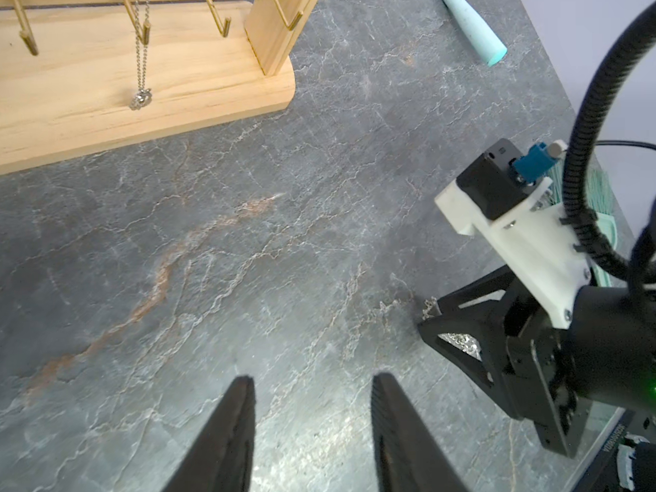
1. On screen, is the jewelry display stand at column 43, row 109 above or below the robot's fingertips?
above
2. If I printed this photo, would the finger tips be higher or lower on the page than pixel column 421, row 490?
higher
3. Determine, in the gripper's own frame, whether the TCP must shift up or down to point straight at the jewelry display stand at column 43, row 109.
up
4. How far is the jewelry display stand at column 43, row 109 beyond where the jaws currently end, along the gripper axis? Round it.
5 inches
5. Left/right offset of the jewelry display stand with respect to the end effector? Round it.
6 inches left
